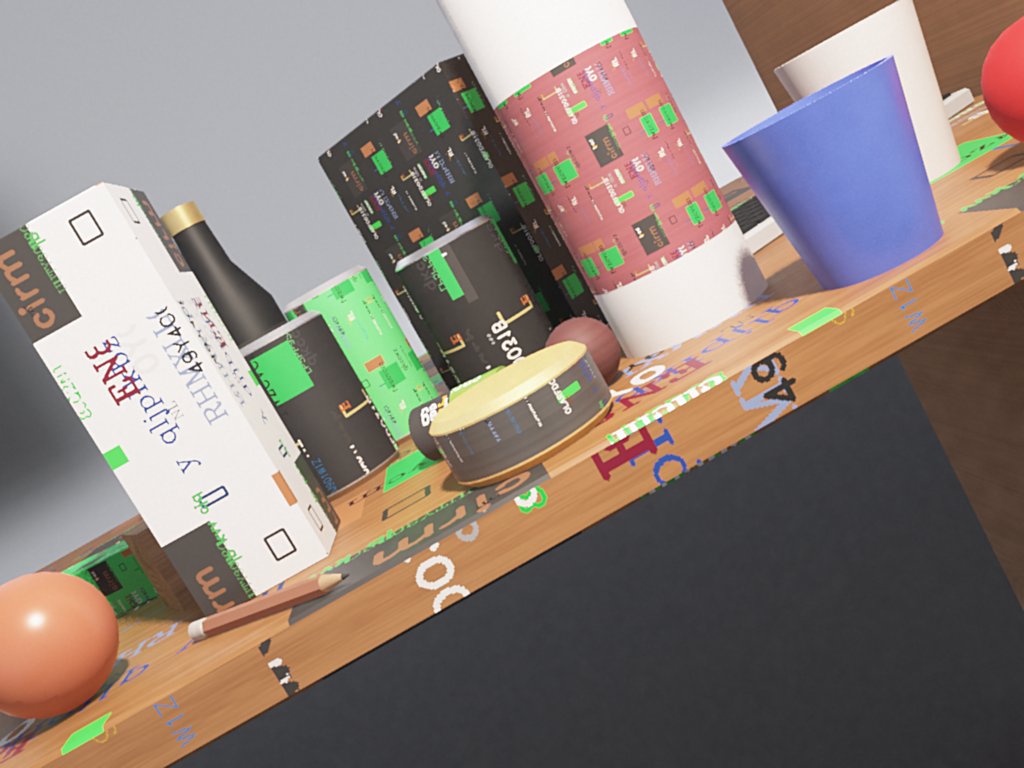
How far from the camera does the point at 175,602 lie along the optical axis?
0.577 metres

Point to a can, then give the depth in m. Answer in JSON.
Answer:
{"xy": [521, 415], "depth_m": 0.452}

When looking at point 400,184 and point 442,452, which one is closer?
point 442,452

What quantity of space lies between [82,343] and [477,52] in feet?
0.804

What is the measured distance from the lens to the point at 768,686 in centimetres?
190.0

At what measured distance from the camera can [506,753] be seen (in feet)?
7.152

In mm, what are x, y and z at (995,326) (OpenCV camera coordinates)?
(510, -61, 1092)

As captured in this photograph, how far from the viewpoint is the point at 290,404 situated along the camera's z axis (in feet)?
2.078

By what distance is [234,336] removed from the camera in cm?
80.5

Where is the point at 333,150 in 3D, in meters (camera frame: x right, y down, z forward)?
(-0.137, -0.179, 0.794)

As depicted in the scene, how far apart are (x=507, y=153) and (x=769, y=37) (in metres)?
0.659

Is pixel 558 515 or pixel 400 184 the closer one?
pixel 558 515

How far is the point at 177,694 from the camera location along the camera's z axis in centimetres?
43.1

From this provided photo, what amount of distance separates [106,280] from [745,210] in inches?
19.19

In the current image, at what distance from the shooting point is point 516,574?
3.211 m

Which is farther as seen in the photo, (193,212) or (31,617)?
(193,212)

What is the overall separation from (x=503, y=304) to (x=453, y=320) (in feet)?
0.111

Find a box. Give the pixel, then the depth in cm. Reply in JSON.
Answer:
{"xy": [166, 395], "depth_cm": 49.1}

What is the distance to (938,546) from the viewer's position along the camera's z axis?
6.722ft
